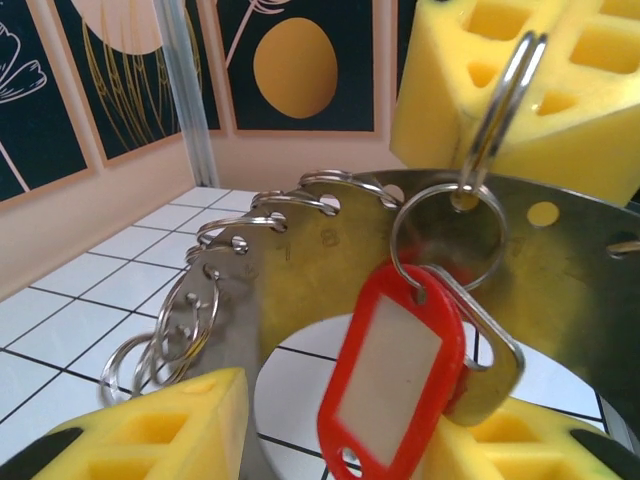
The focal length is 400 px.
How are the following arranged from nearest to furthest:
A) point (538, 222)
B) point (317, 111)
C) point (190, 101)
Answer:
1. point (538, 222)
2. point (317, 111)
3. point (190, 101)

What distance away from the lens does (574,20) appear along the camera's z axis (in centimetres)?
6.8

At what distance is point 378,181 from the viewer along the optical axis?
0.226ft

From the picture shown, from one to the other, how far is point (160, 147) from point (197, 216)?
0.665 feet

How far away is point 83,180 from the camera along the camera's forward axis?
67.1cm

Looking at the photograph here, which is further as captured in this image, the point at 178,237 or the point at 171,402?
the point at 178,237

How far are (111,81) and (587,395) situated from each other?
817 mm

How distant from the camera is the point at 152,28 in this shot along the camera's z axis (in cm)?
76.7

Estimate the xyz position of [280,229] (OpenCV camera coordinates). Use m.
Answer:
(-0.007, -0.003, 0.079)

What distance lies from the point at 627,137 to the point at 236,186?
91.5cm

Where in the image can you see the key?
(490, 350)

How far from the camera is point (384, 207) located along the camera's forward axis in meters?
0.07

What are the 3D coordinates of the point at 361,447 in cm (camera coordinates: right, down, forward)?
(0.8, 3.7, 7.1)

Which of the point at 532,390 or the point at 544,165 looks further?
the point at 532,390

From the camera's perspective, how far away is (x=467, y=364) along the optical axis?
61mm

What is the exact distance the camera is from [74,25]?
0.62 meters

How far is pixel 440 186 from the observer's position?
63 millimetres

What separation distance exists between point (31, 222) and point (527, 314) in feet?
2.34
